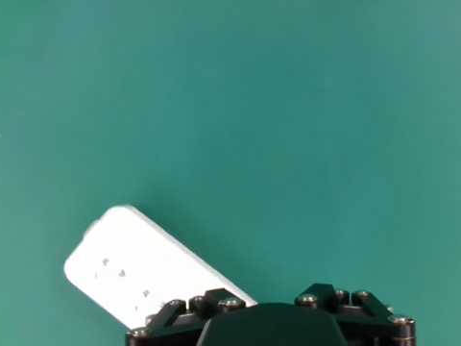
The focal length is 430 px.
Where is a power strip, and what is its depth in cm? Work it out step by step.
Location: (131, 267)
Edge pixels: (126, 325), (185, 248)
Size in the image = sqrt((185 - 126)**2 + (325 - 248)**2) = 97 px
Physical size ~ 7.8 cm
Distance = focal length * physical size / size in the image = 430 * 7.8 / 97 = 34.6 cm
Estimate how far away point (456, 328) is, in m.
0.38
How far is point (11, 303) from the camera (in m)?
0.37
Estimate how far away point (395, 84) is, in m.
0.38
